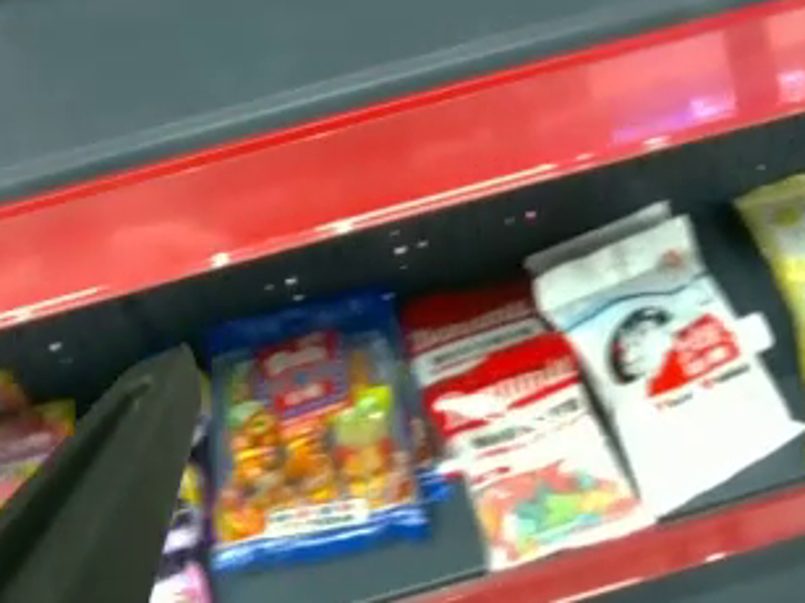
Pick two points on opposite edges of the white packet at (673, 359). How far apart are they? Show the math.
Actual span ~ 20.9 cm
Opposite edges: (611, 243), (733, 471)
Span in the image = sqrt((733 - 611)**2 + (471 - 243)**2) = 259 px
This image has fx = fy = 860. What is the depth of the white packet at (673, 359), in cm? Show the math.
Distance from the camera = focal length * actual span / span in the image = 860 * 20.9 / 259 = 69.4 cm
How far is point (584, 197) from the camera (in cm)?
75.3
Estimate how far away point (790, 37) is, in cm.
30.2
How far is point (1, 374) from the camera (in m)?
0.748
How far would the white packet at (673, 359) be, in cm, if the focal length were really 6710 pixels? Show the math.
Distance from the camera = focal length * actual span / span in the image = 6710 * 20.9 / 259 = 541.5 cm
